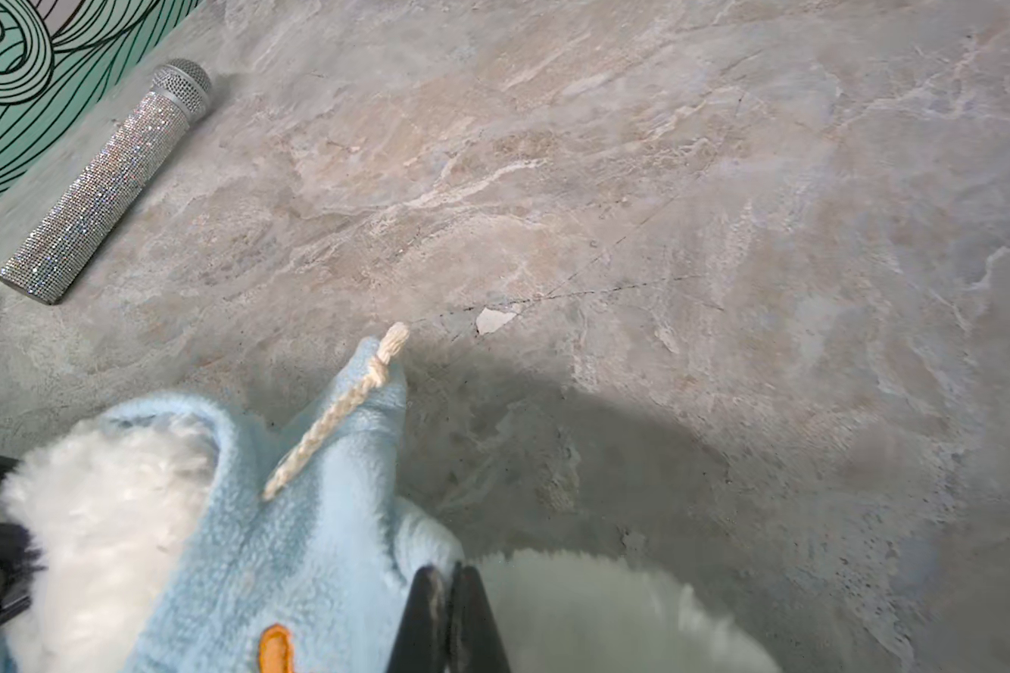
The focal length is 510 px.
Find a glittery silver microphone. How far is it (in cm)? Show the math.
Location: (63, 241)
Edges: (23, 292), (200, 67)
Apparent span = sqrt((200 - 23)**2 + (292 - 67)**2) = 286 px
True span ~ 22.4 cm
Distance = focal length * true span / apparent span = 510 * 22.4 / 286 = 39.9 cm
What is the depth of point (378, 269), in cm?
31.3
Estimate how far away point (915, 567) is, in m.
0.170
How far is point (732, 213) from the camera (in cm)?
26.2
